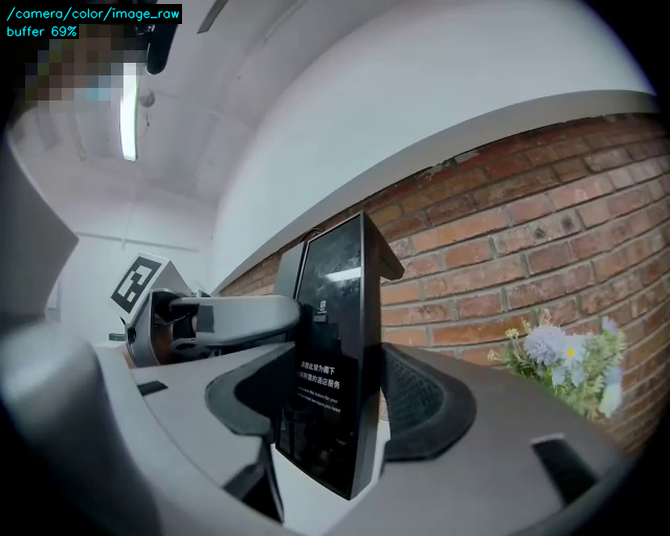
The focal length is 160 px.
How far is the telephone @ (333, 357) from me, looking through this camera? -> Approx. 102 mm.
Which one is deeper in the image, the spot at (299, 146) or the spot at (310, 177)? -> The spot at (299, 146).
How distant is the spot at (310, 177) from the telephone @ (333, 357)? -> Approx. 546 mm.
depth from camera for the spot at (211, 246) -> Approx. 2107 mm.
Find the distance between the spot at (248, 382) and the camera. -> Approx. 61 mm.
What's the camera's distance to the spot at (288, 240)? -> Approx. 689 mm.
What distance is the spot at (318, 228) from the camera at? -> Approx. 649 mm.
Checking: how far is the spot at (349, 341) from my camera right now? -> Approx. 100 mm.
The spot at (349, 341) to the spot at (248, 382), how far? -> Approx. 65 mm.
